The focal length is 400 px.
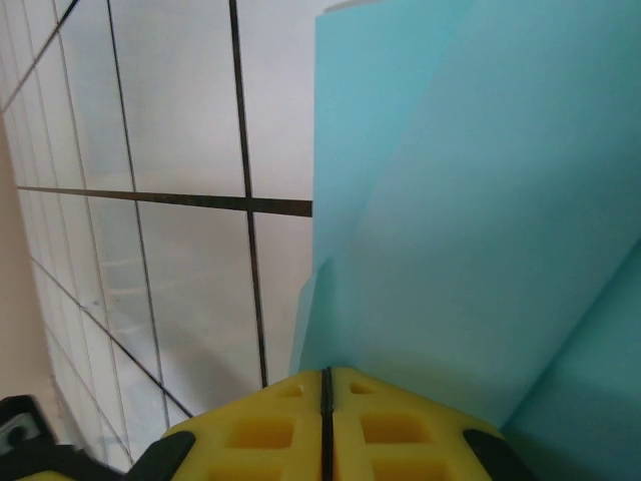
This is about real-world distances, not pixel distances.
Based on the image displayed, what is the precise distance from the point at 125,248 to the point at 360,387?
6.95 inches

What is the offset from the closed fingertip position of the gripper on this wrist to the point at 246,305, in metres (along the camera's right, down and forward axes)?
(-0.025, -0.015, 0.032)

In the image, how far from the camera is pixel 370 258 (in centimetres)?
7.8

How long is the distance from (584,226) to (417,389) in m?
0.041

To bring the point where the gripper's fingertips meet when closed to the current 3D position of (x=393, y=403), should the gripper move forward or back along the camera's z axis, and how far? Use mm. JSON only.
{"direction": "back", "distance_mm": 21}

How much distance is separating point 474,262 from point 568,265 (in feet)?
0.043

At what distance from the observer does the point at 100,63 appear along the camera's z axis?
0.190 metres

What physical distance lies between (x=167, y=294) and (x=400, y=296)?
0.132 m

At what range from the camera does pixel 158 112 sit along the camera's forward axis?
0.150 m

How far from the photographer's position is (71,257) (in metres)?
0.334

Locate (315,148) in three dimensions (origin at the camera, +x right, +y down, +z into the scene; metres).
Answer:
(-0.001, -0.022, 0.089)

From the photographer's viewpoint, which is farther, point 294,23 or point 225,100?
point 225,100

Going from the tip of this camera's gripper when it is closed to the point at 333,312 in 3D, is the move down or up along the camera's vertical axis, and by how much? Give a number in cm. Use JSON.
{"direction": "up", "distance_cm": 1.9}

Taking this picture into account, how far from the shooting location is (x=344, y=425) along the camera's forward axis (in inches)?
2.58

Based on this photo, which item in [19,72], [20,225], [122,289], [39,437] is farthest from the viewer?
[20,225]

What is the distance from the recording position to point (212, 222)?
0.433 feet

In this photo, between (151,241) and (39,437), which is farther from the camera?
(151,241)

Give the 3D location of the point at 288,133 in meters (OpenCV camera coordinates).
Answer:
(-0.007, -0.027, 0.095)

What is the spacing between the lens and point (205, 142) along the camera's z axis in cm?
12.7

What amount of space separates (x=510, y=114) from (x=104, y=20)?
0.632ft

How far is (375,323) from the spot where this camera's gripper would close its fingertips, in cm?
2.4

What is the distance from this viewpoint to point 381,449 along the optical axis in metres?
0.059

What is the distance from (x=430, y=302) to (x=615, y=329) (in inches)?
1.05

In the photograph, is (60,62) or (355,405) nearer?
(355,405)

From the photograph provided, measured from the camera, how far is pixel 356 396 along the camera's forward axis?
7.5cm

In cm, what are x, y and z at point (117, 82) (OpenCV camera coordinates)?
(-9.2, -7.3, 17.7)

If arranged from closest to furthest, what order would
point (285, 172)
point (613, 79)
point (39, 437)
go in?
point (613, 79) < point (285, 172) < point (39, 437)
